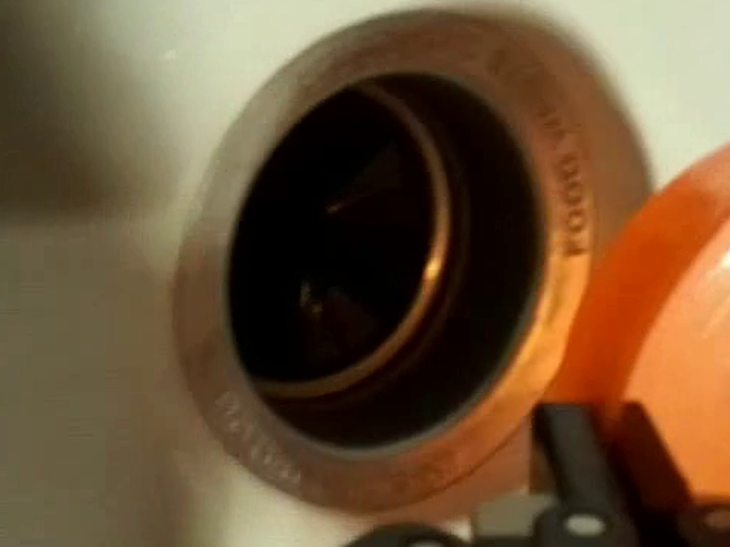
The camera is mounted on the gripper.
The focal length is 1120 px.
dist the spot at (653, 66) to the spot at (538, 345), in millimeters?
It comes to 75 mm.

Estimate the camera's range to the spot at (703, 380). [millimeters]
203 mm from the camera.

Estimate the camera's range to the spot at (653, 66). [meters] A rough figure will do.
Around 0.28 m.

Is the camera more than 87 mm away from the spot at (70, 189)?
yes

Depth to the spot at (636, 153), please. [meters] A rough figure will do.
Approximately 0.28 m.

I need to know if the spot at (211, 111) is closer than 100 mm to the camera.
no

